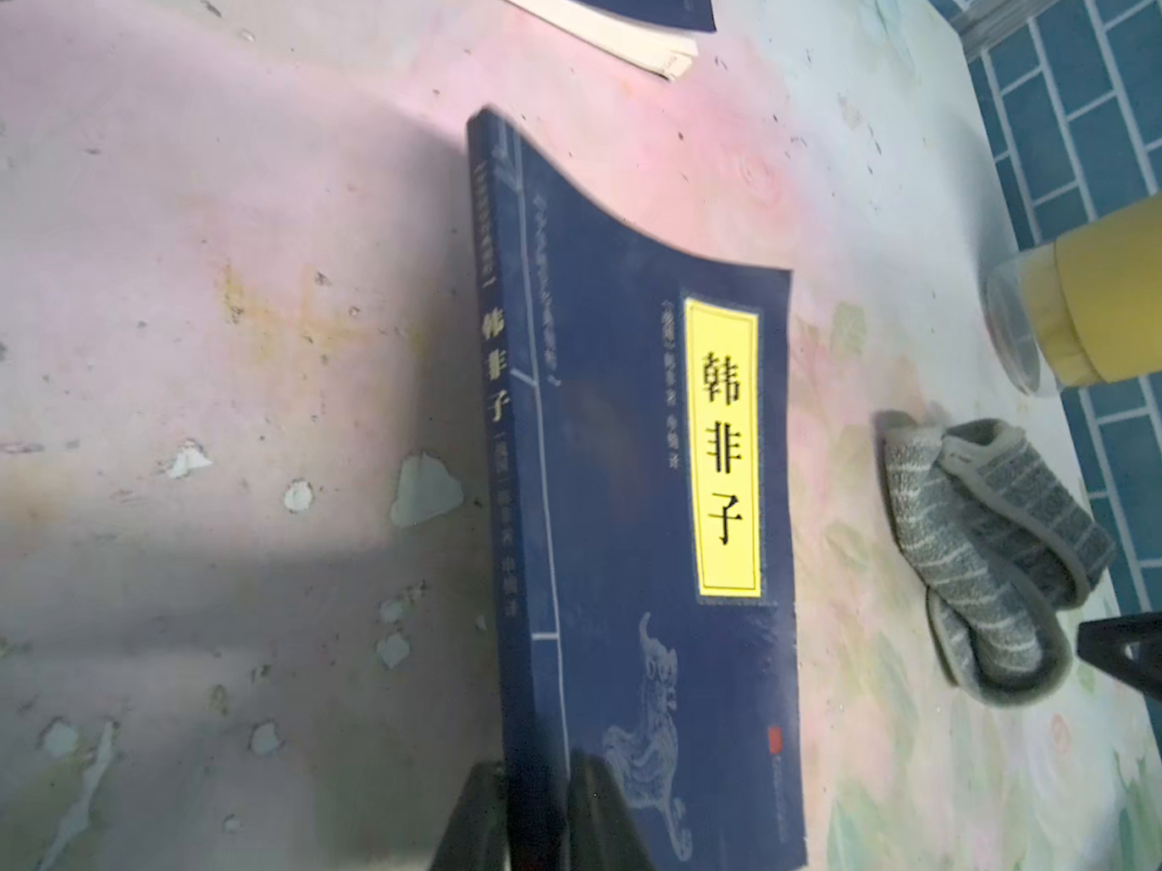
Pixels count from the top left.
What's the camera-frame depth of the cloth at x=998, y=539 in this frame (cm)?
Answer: 28.6 cm.
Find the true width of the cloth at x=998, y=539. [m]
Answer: 0.089 m.
